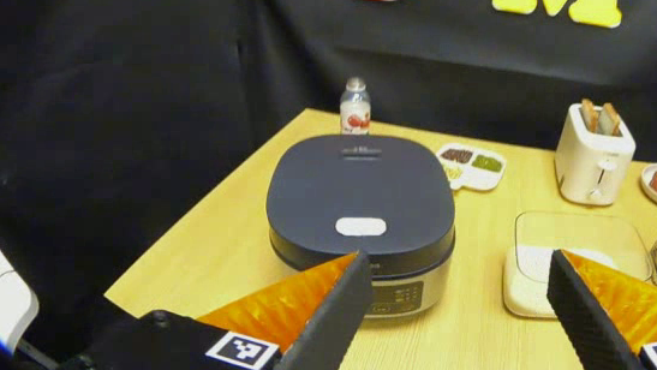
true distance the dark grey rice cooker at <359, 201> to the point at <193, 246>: 12.2 inches
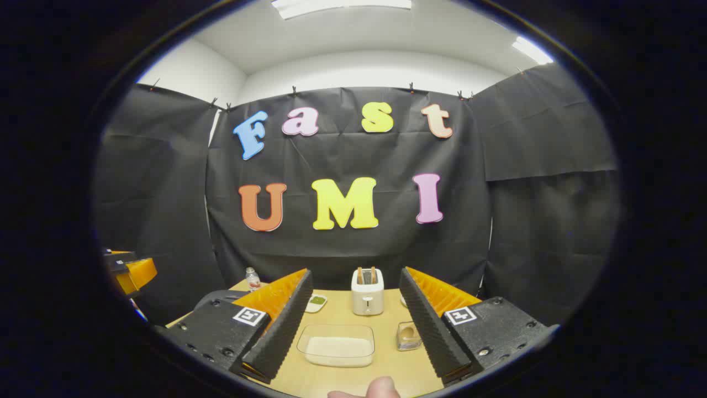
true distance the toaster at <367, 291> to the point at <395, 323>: 7.8 inches
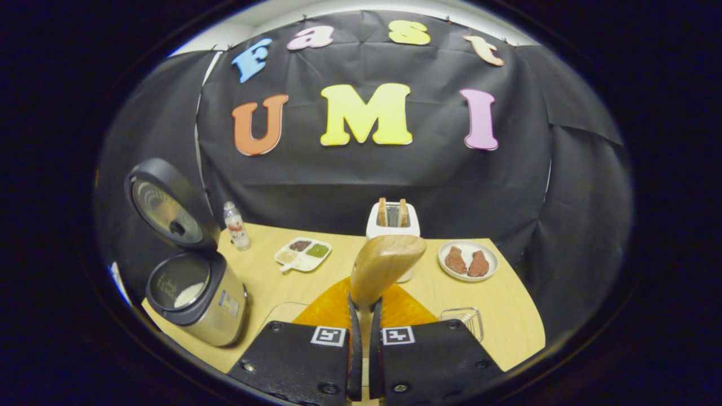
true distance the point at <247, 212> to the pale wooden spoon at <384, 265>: 35.5 inches
